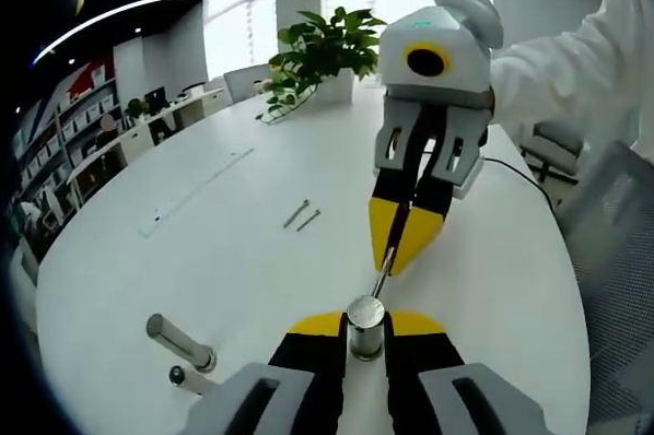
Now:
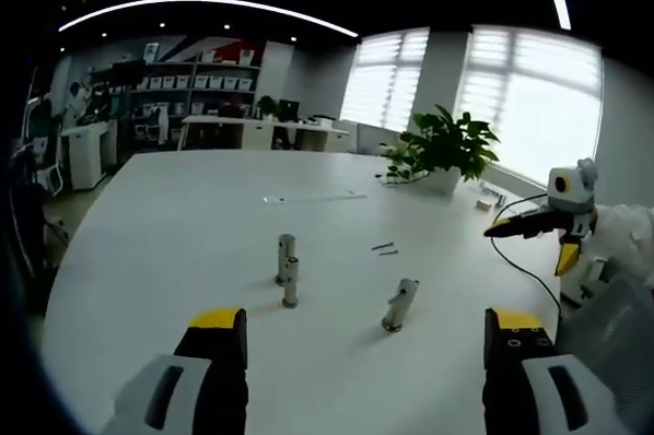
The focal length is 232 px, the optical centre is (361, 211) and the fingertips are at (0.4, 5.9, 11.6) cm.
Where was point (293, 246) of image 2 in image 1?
[169, 328]
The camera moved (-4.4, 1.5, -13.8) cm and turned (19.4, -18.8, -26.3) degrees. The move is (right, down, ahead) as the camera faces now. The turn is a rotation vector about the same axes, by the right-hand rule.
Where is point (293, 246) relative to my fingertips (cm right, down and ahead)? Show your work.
Match in image 1: (169, 328)
Lens distortion: too large to triangulate
Depth ≈ 25.5 cm
Right of the camera ≈ -7.8 cm
Down from the camera ≈ 4.0 cm
Offset = (right, down, depth) - fingertips = (-7.8, 4.0, 25.5) - (0.4, 5.9, 11.6) = (-8.2, -1.9, 13.9) cm
Would the fingertips close on that exact spot? no
